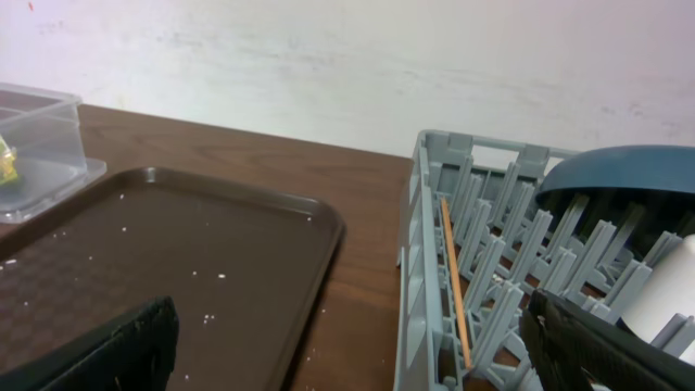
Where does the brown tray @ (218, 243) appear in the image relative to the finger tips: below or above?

Above.

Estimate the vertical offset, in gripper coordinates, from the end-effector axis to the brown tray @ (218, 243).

13.0 centimetres down.

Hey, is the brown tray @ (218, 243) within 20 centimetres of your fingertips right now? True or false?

False.

